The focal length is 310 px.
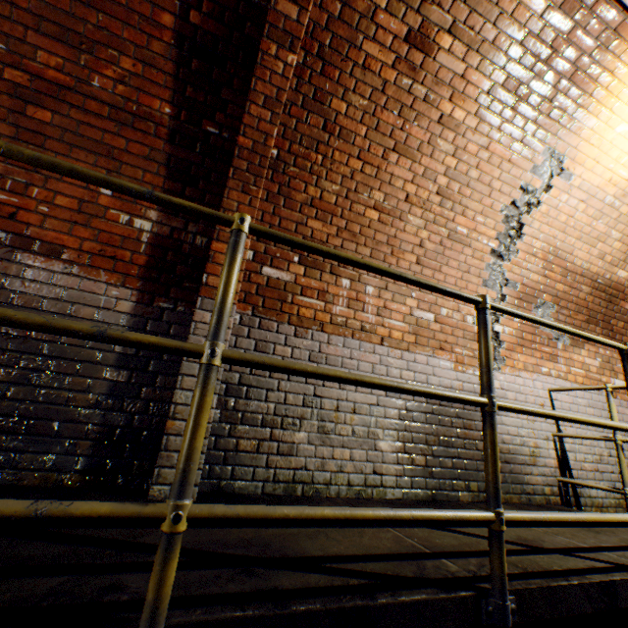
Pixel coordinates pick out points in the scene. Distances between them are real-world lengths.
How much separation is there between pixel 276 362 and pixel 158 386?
4.87 ft

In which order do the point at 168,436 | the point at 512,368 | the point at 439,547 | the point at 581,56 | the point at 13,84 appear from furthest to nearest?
the point at 512,368 → the point at 581,56 → the point at 13,84 → the point at 168,436 → the point at 439,547

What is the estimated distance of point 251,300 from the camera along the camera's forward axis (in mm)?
2584

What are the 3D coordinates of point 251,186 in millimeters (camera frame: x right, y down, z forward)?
(-494, -1007, 2488)

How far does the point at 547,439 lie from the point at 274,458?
125 inches

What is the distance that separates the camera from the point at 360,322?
2939 mm

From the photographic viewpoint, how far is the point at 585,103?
300 centimetres

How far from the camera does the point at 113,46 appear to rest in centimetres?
225

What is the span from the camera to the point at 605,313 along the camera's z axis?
437 centimetres

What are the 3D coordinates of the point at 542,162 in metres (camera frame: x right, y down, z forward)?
(2.42, -1.61, 3.33)

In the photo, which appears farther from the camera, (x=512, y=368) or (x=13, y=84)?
(x=512, y=368)

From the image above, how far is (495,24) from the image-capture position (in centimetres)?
253

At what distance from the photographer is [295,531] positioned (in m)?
1.62

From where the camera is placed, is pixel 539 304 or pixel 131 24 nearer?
pixel 131 24

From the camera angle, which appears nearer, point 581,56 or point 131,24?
point 131,24

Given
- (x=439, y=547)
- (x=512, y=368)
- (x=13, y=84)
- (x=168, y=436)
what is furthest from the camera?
(x=512, y=368)

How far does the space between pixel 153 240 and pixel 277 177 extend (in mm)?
1169

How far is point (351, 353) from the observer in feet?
9.30

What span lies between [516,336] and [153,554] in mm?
3982

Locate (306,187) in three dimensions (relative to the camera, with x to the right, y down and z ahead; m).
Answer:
(-0.07, -1.15, 2.86)

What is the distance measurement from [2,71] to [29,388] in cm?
213

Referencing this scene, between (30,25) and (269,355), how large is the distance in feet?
9.14

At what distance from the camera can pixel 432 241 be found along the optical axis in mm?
3344
